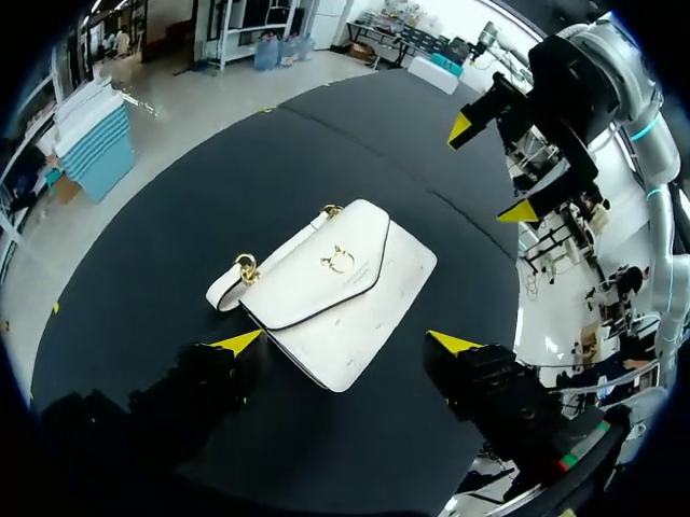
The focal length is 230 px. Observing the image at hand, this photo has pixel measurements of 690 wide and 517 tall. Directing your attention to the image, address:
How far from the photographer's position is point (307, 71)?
2460 millimetres

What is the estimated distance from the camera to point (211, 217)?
0.905 ft

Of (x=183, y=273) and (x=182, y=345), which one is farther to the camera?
(x=183, y=273)

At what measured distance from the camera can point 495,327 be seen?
13.37 inches

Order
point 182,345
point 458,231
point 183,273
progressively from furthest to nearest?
point 458,231 > point 183,273 > point 182,345

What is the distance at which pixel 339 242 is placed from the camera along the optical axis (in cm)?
25.1

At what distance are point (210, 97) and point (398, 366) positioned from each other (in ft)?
8.92

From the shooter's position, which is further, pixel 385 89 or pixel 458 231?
pixel 385 89

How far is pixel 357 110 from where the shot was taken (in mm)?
525

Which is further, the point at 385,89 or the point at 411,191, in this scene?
the point at 385,89

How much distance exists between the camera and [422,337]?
291mm

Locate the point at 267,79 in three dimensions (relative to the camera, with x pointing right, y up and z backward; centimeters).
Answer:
(-95.2, 219.9, -207.8)

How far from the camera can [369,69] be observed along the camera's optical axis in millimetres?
3281

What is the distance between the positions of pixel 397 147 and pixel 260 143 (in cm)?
30.7

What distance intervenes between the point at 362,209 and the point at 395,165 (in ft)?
0.72

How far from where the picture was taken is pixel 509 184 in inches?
25.55

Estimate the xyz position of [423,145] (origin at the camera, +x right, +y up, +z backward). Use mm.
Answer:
(208, 294, -531)

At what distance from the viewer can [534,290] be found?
1.68 metres

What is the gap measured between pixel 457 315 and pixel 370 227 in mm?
205

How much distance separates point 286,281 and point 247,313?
0.07 metres

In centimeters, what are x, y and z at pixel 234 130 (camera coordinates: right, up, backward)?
(-21.8, 24.9, -36.4)

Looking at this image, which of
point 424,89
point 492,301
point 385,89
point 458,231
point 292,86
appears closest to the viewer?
point 492,301

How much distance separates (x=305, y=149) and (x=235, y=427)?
44.3 centimetres
